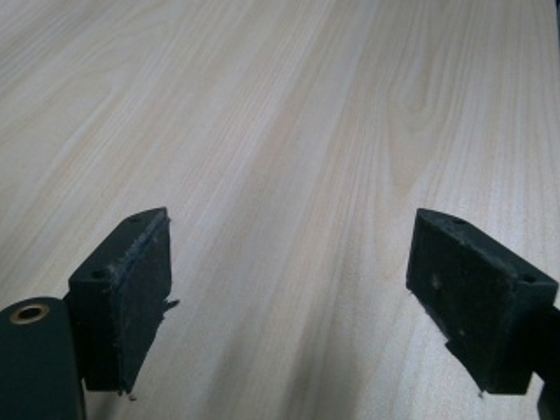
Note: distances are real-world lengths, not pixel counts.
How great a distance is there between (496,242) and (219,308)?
9.5cm

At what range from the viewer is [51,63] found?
21.7cm

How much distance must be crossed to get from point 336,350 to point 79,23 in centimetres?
25.2

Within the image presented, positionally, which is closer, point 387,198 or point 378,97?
point 387,198

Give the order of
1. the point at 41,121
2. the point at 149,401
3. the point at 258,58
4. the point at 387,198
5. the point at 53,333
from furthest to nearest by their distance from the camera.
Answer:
the point at 258,58
the point at 41,121
the point at 387,198
the point at 149,401
the point at 53,333

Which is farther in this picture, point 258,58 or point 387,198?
point 258,58

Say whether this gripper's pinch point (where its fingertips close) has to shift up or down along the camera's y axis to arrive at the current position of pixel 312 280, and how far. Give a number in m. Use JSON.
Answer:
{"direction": "down", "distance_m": 0.020}

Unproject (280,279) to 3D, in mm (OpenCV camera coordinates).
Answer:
(0, 27, 148)

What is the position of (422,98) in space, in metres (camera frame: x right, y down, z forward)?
(0.075, -0.059, 0.205)

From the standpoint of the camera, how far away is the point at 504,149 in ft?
0.611

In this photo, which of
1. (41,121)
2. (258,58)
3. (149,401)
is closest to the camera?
(149,401)

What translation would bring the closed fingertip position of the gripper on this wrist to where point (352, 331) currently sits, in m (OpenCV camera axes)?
(0.023, 0.036, 0.024)

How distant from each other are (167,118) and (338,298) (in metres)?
0.125

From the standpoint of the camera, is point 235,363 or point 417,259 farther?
point 235,363

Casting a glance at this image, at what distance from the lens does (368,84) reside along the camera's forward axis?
8.27 inches

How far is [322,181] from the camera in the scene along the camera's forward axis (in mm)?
174

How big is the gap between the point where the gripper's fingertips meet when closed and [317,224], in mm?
50

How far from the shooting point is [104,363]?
6.9cm

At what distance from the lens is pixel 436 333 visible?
0.139 metres

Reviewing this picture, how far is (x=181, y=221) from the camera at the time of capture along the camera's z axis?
16.1 cm

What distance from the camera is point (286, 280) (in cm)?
14.8

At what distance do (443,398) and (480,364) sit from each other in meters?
0.059

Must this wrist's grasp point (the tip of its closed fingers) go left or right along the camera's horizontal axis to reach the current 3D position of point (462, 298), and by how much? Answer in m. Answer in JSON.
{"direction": "right", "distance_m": 0.037}

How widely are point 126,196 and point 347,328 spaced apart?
10.9cm

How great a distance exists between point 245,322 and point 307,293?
0.084 feet

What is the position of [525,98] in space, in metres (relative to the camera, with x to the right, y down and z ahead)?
(0.129, -0.058, 0.206)

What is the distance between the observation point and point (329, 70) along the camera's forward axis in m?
0.216
